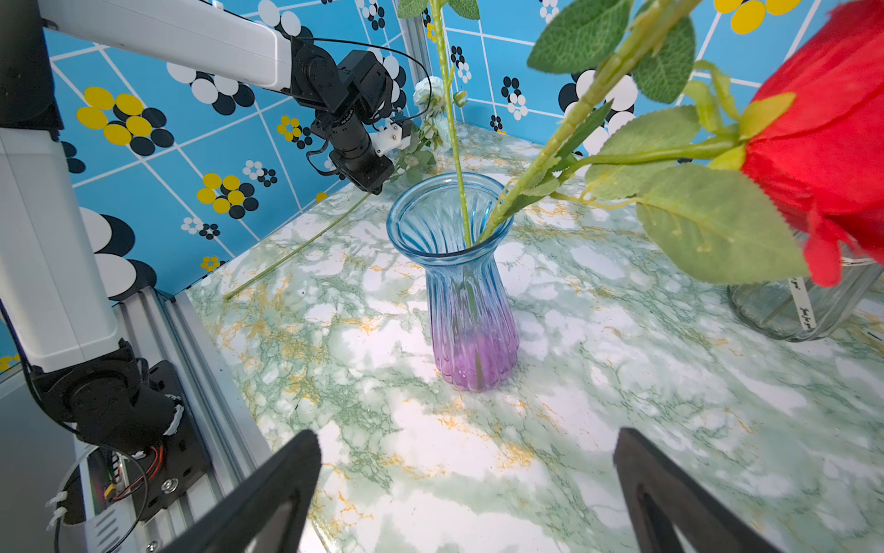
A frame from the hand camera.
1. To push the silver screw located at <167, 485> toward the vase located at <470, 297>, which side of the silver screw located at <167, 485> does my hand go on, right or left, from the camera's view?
left
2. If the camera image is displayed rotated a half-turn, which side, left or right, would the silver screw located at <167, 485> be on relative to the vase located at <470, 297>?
right
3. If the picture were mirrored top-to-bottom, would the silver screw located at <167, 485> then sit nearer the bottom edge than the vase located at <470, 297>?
no
